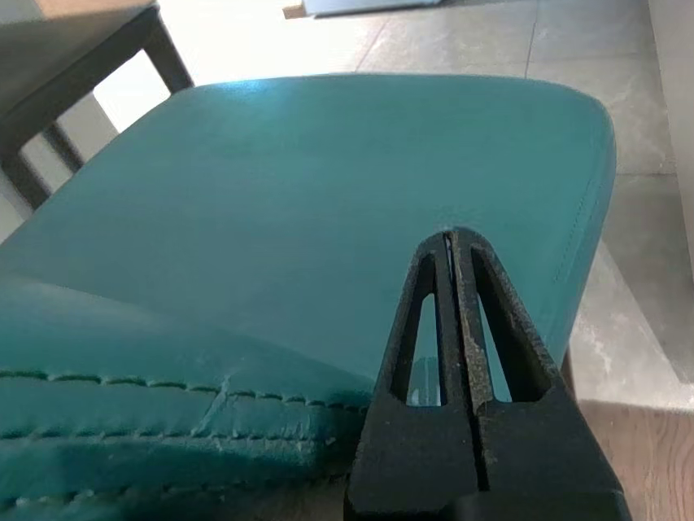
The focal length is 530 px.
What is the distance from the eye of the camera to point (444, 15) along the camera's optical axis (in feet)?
6.661

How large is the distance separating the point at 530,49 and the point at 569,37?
135mm

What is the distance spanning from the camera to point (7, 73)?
729 millimetres

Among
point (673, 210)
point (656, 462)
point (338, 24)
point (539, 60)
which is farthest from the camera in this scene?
point (338, 24)

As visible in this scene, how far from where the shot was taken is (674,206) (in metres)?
1.023

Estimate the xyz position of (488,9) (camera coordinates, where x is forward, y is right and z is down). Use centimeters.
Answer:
(196.6, 54.8, -97.0)

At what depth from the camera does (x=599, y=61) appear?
4.982ft

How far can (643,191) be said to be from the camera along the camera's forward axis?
107.8 centimetres

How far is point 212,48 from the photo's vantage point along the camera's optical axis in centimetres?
237.7

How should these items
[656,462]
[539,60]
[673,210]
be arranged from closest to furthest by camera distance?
[656,462], [673,210], [539,60]

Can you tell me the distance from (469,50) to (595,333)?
1.234 metres

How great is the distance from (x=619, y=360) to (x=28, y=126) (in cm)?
94.7

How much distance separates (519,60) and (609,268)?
950 mm

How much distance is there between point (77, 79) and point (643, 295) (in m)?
0.991

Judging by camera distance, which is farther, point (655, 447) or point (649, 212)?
point (649, 212)

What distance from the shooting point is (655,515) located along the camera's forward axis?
2.202 ft

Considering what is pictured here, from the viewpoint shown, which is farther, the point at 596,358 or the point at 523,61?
the point at 523,61

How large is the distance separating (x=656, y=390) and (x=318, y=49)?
5.836 feet

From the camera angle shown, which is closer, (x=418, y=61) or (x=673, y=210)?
(x=673, y=210)

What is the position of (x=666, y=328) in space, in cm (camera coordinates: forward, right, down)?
(85.6, 56.2, 11.9)

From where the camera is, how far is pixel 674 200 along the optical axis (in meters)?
1.031

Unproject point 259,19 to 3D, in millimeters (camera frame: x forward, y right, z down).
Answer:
(2481, -391, -1114)

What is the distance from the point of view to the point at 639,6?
167.2cm
